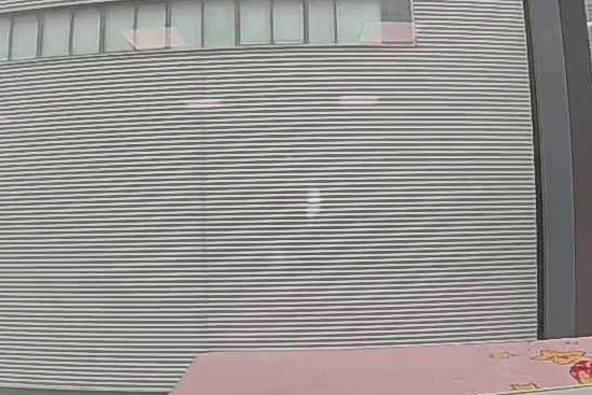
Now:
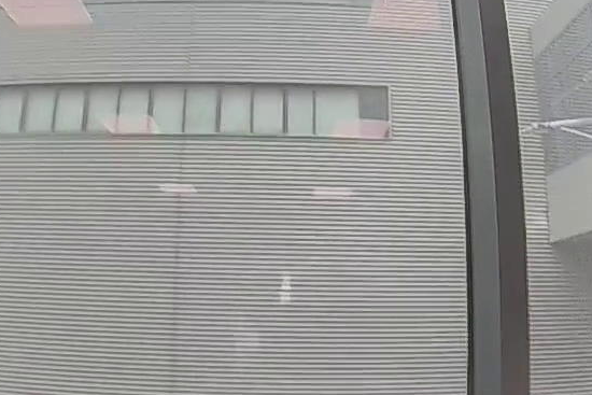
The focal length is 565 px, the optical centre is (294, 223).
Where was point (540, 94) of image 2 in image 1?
out of view
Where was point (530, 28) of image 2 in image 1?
out of view
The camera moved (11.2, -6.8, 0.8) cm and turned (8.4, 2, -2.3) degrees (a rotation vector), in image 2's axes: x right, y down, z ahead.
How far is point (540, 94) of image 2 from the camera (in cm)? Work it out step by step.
Match in image 1: out of view, so can't triangulate
Depth by eye ~ 125.5 cm
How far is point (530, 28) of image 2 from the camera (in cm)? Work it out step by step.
Match in image 1: out of view, so can't triangulate
Depth by eye ~ 128.1 cm
